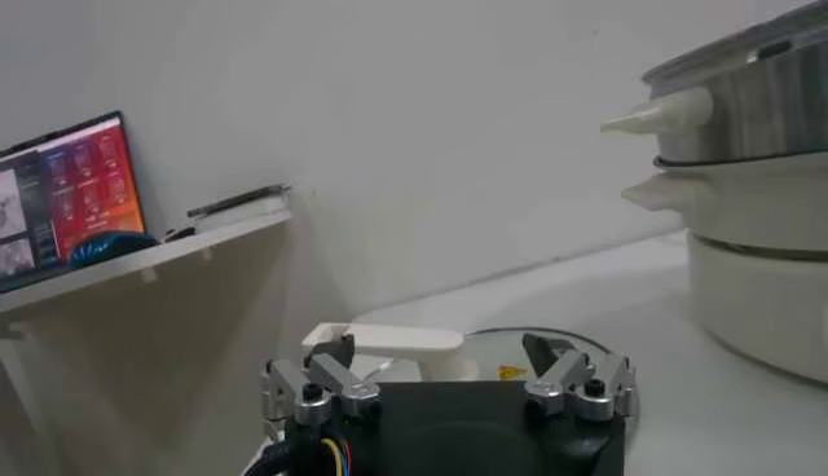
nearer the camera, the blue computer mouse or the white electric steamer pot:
white electric steamer pot
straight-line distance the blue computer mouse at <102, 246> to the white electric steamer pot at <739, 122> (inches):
24.2
